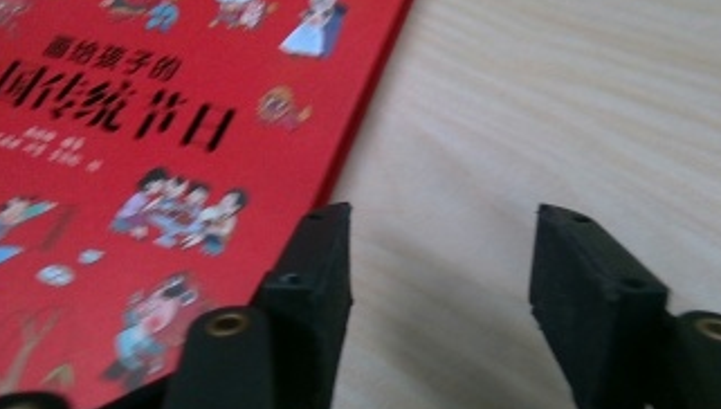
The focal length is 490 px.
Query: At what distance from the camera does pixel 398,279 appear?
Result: 12.6 centimeters
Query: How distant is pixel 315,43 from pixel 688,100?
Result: 11.1 centimeters
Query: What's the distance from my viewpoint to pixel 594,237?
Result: 7.8 centimeters
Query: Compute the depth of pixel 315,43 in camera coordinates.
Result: 15.3 centimeters
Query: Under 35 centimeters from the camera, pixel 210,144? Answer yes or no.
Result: Yes
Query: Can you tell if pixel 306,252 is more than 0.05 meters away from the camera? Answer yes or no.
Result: Yes
